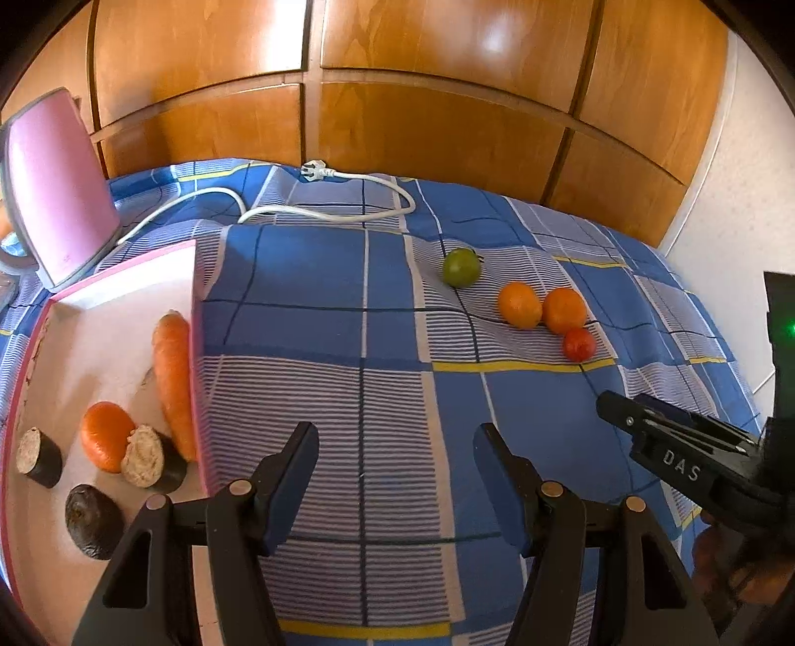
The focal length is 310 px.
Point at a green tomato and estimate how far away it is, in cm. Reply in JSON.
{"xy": [462, 263], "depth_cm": 23.6}
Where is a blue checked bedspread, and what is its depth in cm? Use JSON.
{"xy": [332, 326], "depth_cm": 20.6}
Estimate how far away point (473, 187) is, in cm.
38.6
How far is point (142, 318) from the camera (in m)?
0.180
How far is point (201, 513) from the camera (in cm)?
6.5
